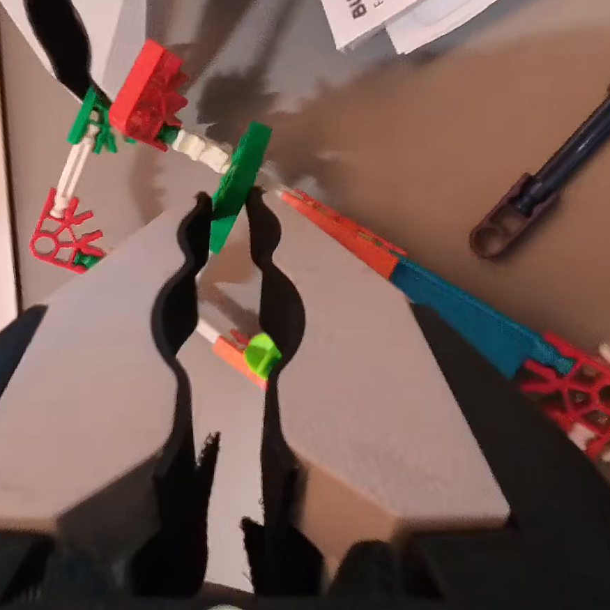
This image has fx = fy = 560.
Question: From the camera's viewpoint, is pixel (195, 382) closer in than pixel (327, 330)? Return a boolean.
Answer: false

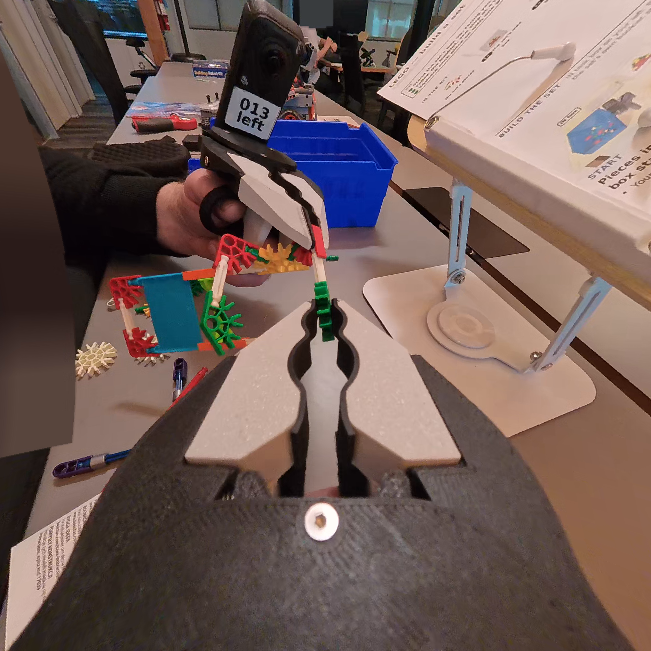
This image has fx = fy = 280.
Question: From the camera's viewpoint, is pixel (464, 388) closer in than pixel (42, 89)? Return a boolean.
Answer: true

